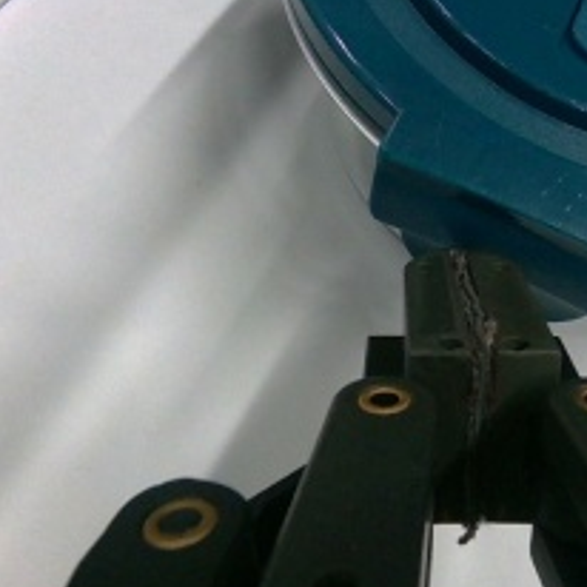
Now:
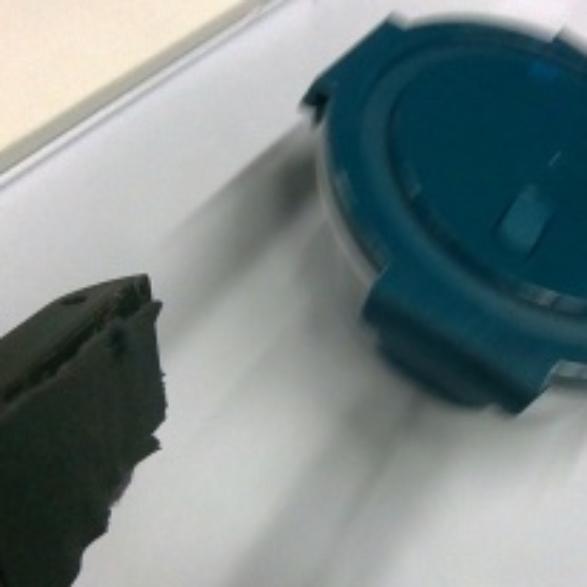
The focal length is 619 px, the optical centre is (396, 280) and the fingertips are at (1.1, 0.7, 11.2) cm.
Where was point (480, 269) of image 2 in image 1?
[547, 102]
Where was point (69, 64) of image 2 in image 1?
out of view
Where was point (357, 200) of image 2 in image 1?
[342, 23]
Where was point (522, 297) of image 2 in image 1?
out of view
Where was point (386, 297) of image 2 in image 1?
[406, 161]
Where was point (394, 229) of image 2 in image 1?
[403, 57]
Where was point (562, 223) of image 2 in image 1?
out of view
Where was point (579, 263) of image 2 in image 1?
out of view
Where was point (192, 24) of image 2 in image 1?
out of view
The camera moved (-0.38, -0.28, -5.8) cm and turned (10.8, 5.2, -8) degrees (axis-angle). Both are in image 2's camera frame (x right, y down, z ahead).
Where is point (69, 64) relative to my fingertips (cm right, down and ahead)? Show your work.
Match in image 1: out of view, so can't triangulate
Depth ≈ 23.6 cm
Right of the camera ≈ -12.6 cm
Down from the camera ≈ -8.4 cm
Offset = (right, down, depth) - fingertips = (-12.6, -8.4, 23.6) - (1.1, 0.7, 11.2) = (-13.7, -9.1, 12.4) cm
If I closed now, would that point be between the fingertips? no
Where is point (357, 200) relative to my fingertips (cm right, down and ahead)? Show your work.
Match in image 1: (342, 23)
Lens distortion: small
With the camera's turn undone = (342, 23) rotated by (-10.8, -5.2, 8) degrees = (316, 141)
Shift in y = 141 - 200 = -59 px
Pixels from centre = 141 - 280 = -139 px
Depth = (focal length · move down - pixels from centre · move ahead) / shift = (619 · (-0.28) - (-139) · (-5.8)) / (-59) = (-173.32 - 806.2) / (-59) = -979.52 / (-59) = 16.6 cm
Right of the camera = (x - centre x) · depth / focal length = (357 - 396) · 16.6 / 619 = -1.0 cm
Down from the camera = (y - centre y) · depth / focal length = (200 - 280) · 16.6 / 619 = -2.1 cm
Offset = (right, down, depth) - fingertips = (-1.0, -2.1, 16.6) - (1.1, 0.7, 11.2) = (-2.1, -2.8, 5.4) cm
If I closed now, would that point be between the fingertips? no
